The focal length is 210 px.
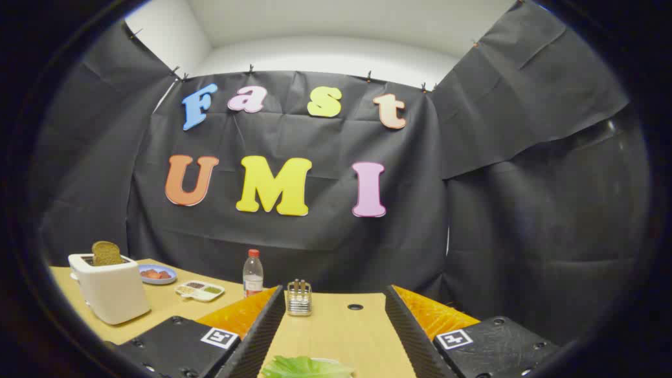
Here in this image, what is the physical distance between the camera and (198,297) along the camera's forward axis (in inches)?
18.67

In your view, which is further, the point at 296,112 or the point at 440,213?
the point at 296,112

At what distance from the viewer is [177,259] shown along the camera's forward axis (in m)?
0.784

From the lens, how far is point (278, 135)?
3.451 ft

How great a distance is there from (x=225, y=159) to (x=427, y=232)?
1.139m

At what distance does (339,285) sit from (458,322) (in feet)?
3.183

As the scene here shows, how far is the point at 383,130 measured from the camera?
1.128 meters

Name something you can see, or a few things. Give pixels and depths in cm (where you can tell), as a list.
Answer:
- clear bottle [253,273]
- small metal rack [298,297]: 54.7 cm
- flat pale divided tray [200,290]: 53.0 cm
- blue plate [158,274]
- white toaster [109,287]

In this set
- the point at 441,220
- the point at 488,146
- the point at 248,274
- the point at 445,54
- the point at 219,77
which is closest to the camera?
the point at 248,274

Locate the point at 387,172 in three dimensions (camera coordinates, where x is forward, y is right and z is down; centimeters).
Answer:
(105.9, 26.6, -9.9)

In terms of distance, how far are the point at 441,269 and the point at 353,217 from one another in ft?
1.897

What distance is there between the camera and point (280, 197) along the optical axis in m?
0.994

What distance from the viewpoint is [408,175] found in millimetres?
1072

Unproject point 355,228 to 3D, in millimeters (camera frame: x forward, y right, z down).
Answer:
(991, 92, 217)

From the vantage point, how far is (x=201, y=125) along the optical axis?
992mm

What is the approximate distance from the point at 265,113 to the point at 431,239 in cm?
119.6

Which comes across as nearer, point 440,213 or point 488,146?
point 488,146

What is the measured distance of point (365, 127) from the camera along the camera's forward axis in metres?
1.119
